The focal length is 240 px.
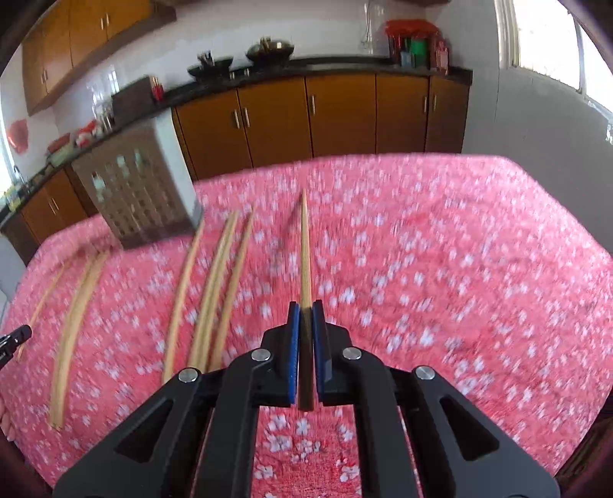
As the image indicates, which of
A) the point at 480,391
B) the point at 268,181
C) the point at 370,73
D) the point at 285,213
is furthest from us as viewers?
the point at 370,73

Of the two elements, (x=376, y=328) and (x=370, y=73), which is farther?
(x=370, y=73)

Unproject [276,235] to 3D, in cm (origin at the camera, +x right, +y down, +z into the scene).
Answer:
(-3.1, -1.4, 24.5)

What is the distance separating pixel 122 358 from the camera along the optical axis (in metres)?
0.15

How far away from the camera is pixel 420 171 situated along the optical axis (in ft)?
1.09

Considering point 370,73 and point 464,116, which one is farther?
point 464,116

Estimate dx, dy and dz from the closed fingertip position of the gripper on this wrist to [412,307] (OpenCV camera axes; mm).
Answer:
(81, 9, 38)

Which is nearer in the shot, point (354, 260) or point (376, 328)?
point (376, 328)

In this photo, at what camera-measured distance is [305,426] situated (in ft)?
0.38

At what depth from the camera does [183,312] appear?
18.3 cm

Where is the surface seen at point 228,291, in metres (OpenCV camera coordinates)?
(-0.068, 0.037, 0.196)

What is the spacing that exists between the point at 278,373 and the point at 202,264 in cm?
18.7

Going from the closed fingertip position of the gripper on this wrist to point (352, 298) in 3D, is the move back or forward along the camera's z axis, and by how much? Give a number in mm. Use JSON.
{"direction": "forward", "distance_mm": 52}

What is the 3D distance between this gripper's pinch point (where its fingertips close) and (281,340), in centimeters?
4.8

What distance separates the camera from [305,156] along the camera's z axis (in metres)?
1.39

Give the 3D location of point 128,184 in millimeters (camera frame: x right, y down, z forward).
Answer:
(-196, -71, 200)

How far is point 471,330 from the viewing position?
142 mm

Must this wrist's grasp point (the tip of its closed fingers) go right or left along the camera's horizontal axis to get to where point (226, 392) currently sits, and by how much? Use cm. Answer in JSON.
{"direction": "left", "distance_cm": 2.2}

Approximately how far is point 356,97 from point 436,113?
0.58 meters

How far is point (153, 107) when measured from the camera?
1.08m

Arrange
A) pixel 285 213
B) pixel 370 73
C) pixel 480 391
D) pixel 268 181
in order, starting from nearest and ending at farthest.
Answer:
pixel 480 391
pixel 285 213
pixel 268 181
pixel 370 73

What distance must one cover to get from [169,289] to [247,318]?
0.09 m

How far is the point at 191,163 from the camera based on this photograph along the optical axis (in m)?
1.29

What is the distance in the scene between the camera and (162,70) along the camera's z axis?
1.18m

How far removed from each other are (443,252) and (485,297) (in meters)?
0.06

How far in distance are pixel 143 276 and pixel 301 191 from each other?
0.733 feet

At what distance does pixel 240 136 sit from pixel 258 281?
50.49 inches
